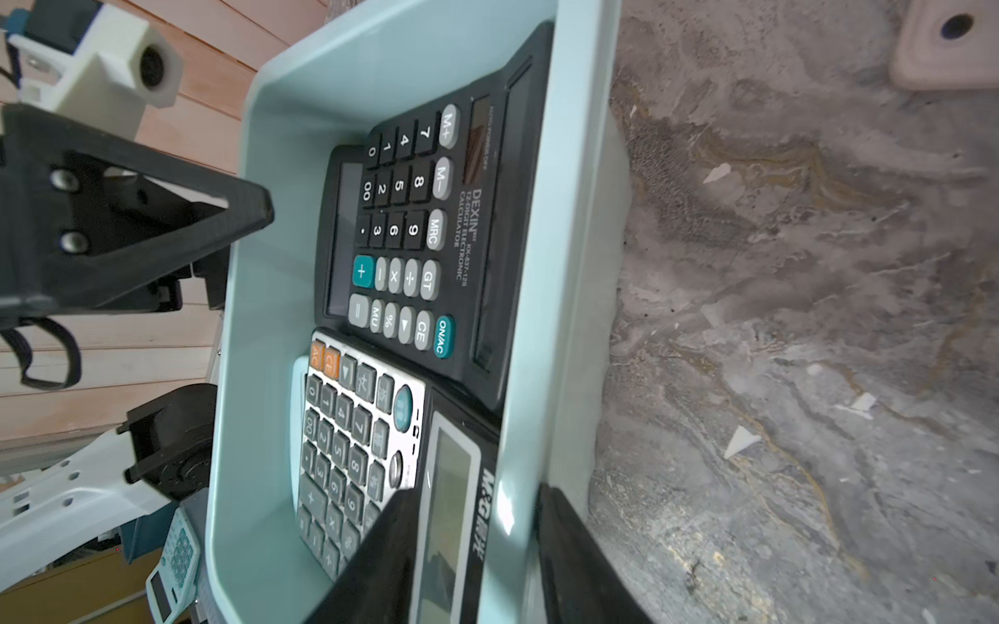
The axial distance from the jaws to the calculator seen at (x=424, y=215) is 99 millimeters.
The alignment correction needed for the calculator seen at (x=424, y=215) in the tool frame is 27 millimeters left and 51 millimeters up.
